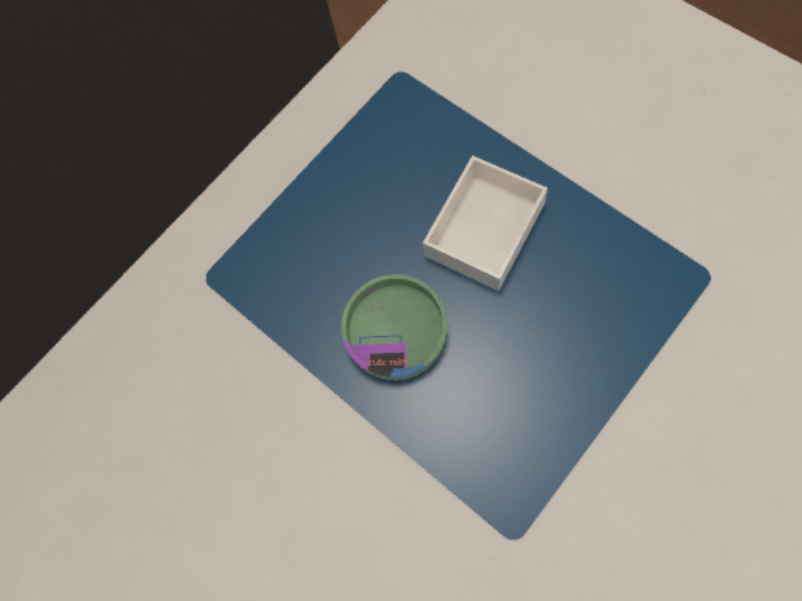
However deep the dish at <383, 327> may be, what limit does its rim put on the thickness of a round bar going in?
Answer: 7cm.
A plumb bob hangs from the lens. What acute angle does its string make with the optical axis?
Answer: 19°.
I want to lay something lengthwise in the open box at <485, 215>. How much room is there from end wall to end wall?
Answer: 8cm.
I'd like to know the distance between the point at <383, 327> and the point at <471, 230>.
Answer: 10cm.
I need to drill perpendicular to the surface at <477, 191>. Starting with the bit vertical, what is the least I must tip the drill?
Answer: 1°.
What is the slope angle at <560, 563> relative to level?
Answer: 0°.
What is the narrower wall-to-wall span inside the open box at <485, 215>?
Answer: 6cm.
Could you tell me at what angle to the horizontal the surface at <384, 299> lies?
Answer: 0°.
